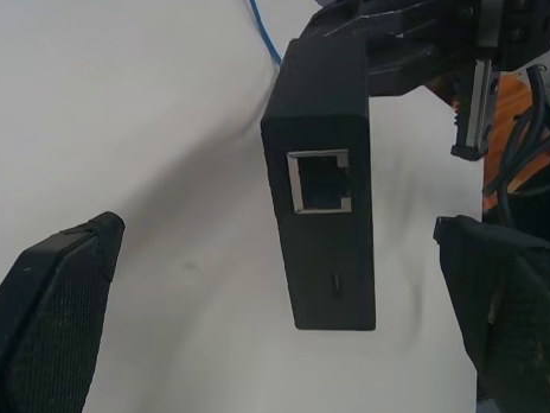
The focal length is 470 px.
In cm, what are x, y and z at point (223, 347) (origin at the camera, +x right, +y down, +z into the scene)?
(-2.1, 5.7, 19.0)

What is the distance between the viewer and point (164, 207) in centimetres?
22.1

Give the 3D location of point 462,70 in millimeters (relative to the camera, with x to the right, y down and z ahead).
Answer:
(62, -45, 158)

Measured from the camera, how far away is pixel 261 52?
15.72 inches

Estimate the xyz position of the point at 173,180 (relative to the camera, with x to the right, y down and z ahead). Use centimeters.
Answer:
(-5.2, -1.3, 23.6)

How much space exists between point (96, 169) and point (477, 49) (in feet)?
0.534

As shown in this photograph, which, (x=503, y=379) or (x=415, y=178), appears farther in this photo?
(x=415, y=178)

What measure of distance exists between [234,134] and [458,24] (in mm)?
172

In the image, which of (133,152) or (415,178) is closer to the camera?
(133,152)

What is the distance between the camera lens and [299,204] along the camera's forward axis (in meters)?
0.095

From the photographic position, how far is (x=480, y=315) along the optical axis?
0.085 meters

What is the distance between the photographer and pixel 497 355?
0.080 m

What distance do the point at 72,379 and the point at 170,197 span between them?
0.519 ft

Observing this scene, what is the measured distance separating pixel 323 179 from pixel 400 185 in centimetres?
28.6

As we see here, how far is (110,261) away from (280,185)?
0.039m

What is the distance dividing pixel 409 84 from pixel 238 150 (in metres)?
0.160

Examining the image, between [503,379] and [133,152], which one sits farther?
[133,152]

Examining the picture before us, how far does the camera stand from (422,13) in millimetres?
133

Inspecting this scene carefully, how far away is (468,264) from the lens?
0.297ft

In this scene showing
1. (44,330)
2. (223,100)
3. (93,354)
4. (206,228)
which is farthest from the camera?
(223,100)

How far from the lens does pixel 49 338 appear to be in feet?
0.212

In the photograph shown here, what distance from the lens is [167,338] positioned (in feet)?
0.583

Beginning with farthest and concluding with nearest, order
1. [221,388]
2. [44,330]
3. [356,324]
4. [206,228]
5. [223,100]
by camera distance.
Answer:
[223,100] > [206,228] > [221,388] > [356,324] > [44,330]
